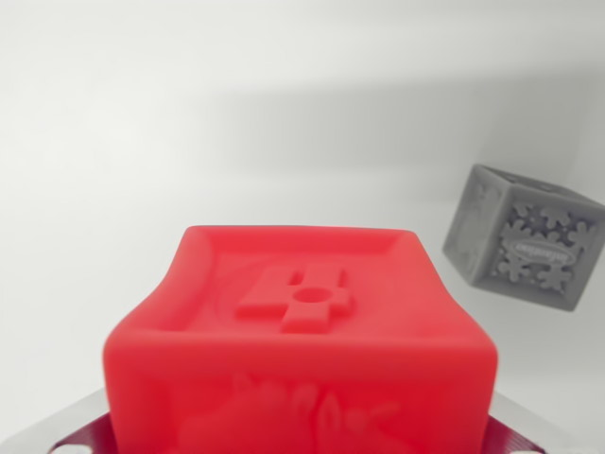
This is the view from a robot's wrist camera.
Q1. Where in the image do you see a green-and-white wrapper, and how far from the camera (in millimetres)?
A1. not in view

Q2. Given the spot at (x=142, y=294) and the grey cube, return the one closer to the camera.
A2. grey cube

